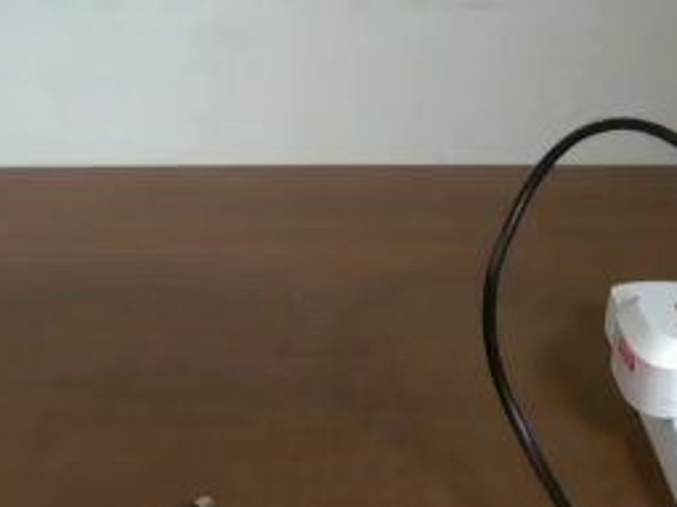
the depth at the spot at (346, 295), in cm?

47.6 cm.

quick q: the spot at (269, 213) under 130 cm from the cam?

Yes.

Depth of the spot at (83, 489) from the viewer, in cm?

34.3 cm.

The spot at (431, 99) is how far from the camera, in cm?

61.0 cm.

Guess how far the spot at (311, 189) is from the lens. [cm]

59.6 cm.

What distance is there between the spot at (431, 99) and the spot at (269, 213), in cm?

14.3 cm.

